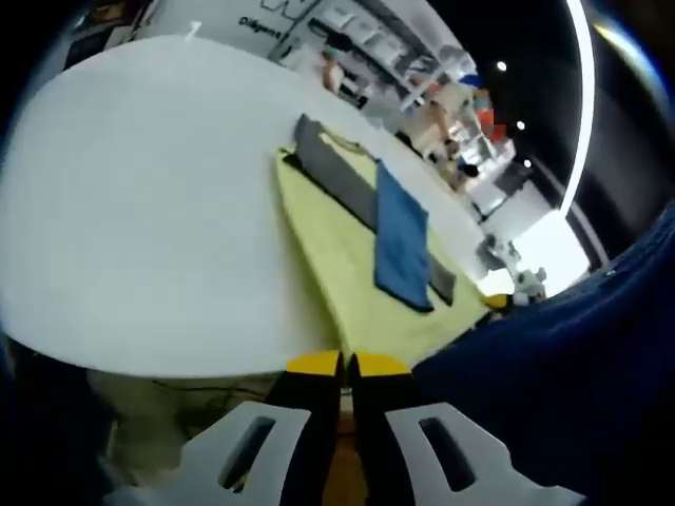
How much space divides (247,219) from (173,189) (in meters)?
0.068

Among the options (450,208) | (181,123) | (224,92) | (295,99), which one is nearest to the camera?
(181,123)

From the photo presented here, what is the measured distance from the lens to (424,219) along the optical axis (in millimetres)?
428

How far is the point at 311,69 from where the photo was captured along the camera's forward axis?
1.317 metres

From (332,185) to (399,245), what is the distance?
0.117 m

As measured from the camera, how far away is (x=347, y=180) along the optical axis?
0.310m

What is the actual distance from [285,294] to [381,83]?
3331 mm

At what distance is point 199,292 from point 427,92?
3265 millimetres

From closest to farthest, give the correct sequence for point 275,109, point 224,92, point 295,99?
point 224,92 → point 275,109 → point 295,99

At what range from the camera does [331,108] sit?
0.666 m

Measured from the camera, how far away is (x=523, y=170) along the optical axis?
1.505 metres

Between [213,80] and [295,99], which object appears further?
[295,99]

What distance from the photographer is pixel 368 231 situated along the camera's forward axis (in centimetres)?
26.4

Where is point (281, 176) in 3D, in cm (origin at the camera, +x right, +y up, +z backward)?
(-6.2, 7.7, -21.1)

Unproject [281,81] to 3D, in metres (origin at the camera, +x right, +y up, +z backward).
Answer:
(-0.190, 0.529, -0.523)

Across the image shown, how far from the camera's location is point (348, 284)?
0.618 feet

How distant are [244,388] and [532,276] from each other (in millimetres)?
515

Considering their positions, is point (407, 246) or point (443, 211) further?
point (443, 211)

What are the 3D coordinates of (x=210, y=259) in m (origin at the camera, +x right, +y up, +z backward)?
(-0.085, -0.004, -0.127)

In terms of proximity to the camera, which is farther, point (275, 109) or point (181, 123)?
point (275, 109)

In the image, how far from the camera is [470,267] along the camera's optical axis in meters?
0.572

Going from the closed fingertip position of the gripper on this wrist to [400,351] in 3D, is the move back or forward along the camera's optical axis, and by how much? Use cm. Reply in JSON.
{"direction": "forward", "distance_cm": 5.5}

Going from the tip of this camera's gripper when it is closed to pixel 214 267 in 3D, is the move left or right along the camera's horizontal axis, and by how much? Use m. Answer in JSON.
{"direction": "left", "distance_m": 0.079}

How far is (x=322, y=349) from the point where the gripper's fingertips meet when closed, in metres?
0.026

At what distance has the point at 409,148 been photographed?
1.481 m

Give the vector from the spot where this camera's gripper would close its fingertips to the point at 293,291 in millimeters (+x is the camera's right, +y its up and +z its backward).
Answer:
(-32, 24, -32)

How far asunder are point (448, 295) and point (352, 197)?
201 millimetres
